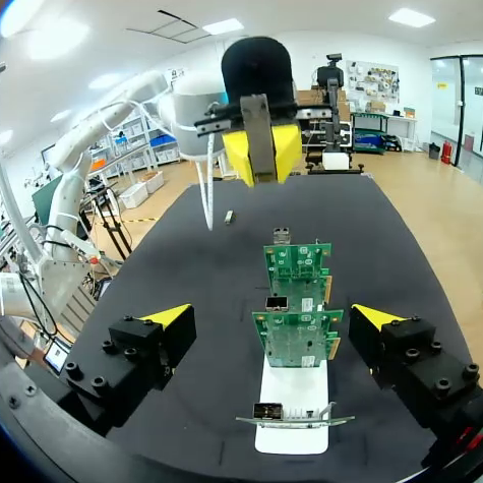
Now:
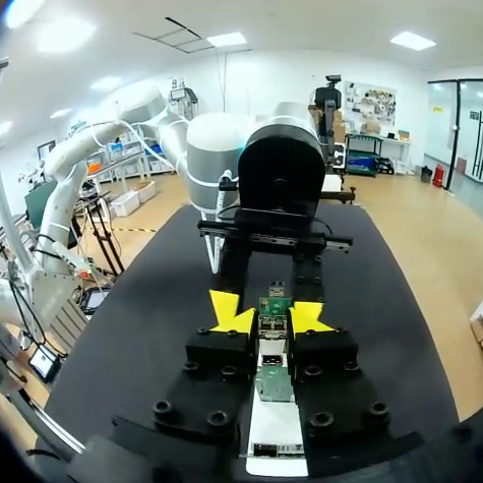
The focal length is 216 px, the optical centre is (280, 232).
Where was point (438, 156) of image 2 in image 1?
[445, 132]
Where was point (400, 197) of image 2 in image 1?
[409, 174]
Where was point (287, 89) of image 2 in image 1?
hidden
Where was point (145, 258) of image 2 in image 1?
[152, 237]
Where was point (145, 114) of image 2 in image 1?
[150, 92]
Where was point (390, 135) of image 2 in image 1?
[396, 113]
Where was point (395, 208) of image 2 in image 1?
[404, 185]
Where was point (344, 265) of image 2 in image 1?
[354, 230]
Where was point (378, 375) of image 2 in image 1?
hidden
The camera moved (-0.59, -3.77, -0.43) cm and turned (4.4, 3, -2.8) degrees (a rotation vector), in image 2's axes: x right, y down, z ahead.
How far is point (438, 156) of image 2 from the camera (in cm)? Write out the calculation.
Match in image 1: (445, 132)
Lens distortion: too large to triangulate
Depth ≈ 347.2 cm
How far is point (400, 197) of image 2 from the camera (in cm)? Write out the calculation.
Match in image 1: (409, 174)
Lens distortion: too large to triangulate
Depth ≈ 276.6 cm
